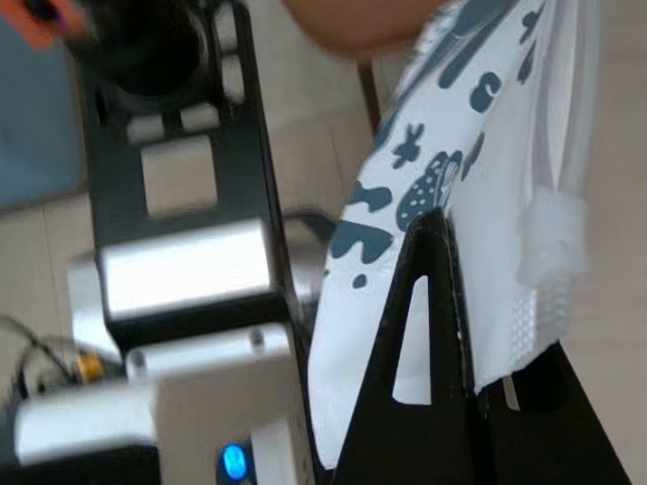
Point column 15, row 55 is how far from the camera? It's 111.3cm away.
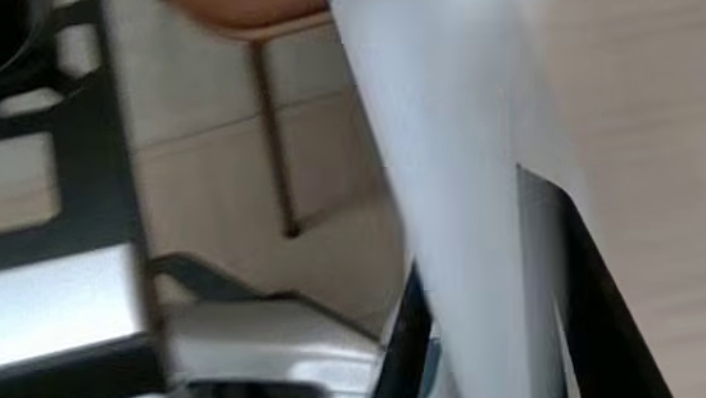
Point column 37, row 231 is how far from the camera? It's 47.7cm away.
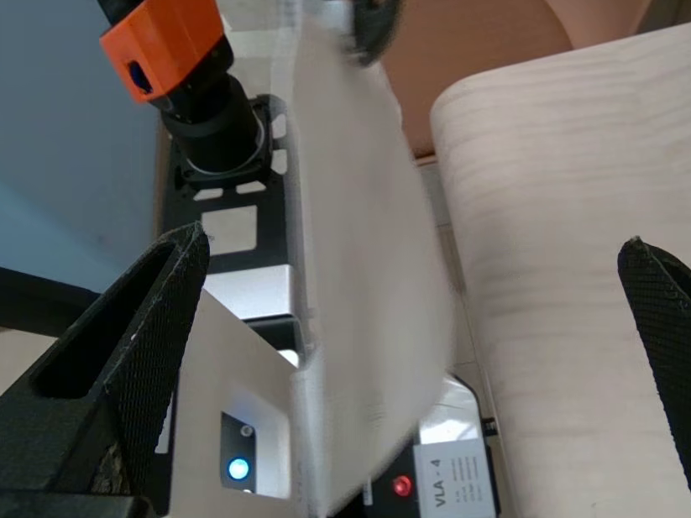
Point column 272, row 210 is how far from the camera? It's 57.0cm away.
